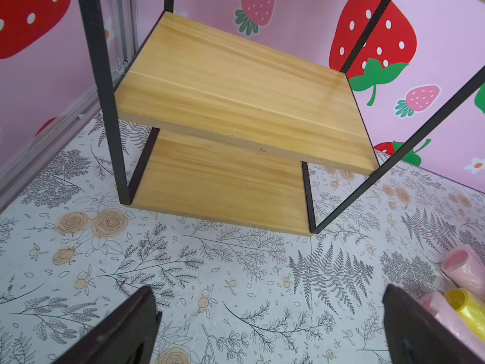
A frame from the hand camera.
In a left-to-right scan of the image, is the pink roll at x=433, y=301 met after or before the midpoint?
After

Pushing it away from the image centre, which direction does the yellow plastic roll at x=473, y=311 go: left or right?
Right

